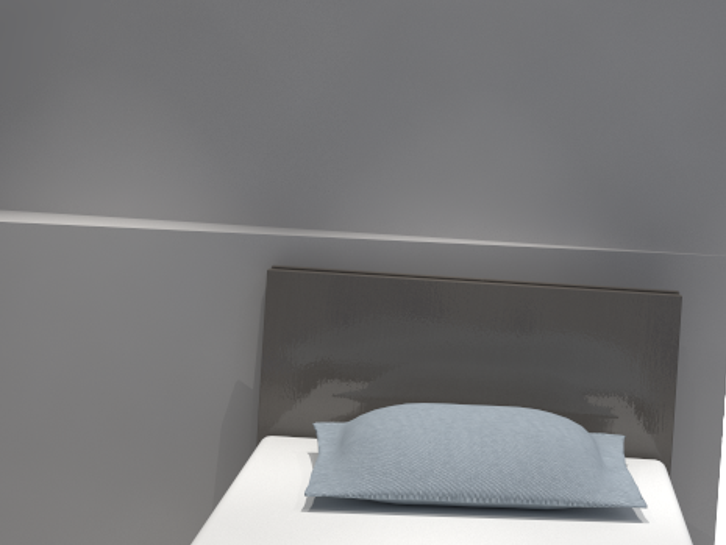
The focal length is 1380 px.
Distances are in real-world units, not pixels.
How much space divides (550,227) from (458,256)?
26 centimetres

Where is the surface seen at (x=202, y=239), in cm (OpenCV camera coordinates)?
(-40, -9, 355)

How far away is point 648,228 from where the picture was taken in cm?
358

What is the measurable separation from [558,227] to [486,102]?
1.24 ft

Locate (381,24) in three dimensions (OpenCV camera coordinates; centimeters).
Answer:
(5, -64, 358)

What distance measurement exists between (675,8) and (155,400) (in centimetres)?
166

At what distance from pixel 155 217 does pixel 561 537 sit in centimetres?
147

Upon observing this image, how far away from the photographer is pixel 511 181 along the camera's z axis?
360cm

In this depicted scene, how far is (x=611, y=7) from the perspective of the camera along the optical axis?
3.50 m

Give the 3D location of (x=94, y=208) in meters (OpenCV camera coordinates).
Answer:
(-0.70, -0.17, 3.74)

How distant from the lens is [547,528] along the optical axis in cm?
287

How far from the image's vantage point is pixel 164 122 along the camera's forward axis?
12.1 ft

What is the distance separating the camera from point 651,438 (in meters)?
3.42

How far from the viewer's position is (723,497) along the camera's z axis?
14.7 feet

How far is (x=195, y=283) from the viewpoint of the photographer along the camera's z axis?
3.57 m

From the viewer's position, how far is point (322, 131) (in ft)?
11.9

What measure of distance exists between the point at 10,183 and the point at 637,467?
1781 mm

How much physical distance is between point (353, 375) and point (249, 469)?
41 centimetres
